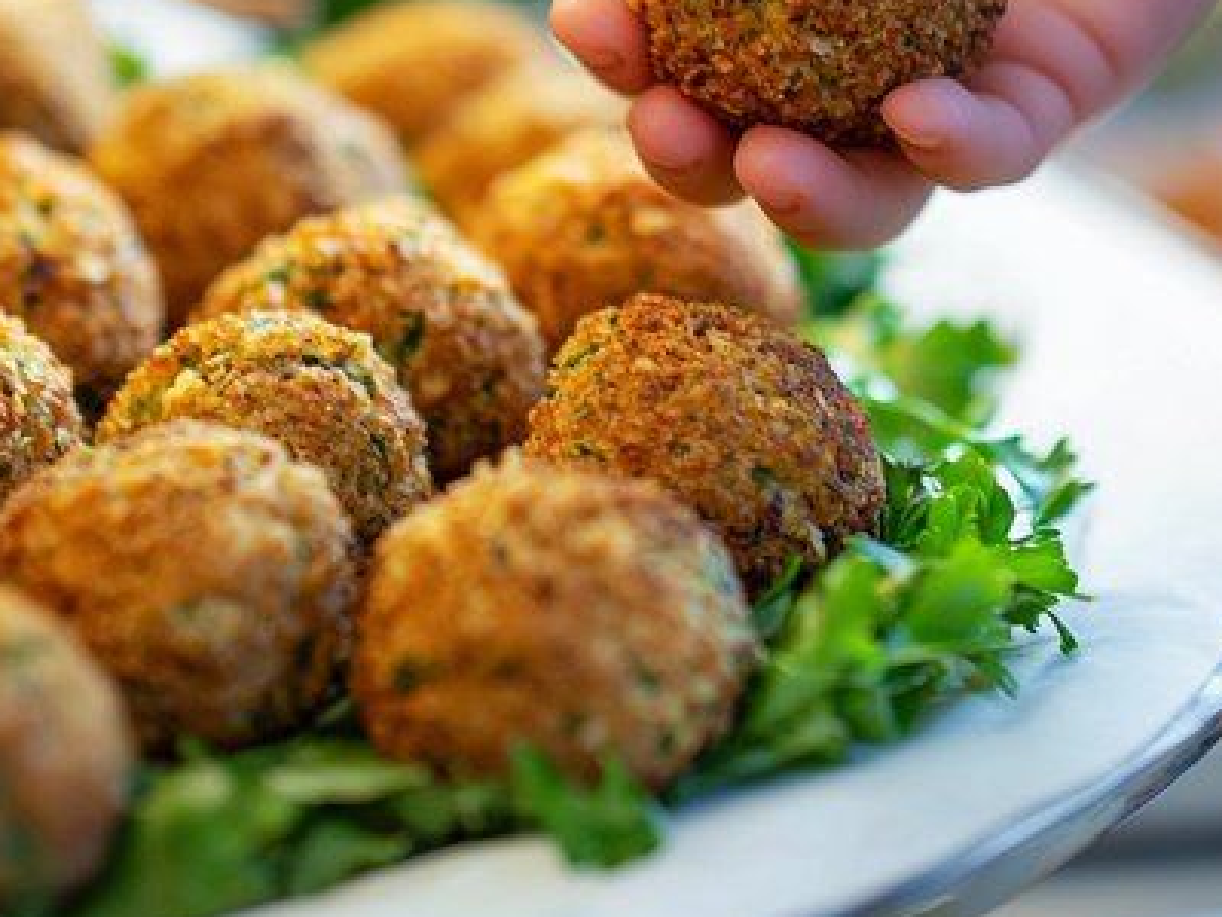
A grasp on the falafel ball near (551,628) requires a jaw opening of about 4.1 centimeters.
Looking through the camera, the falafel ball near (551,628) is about 38.1 centimeters away.
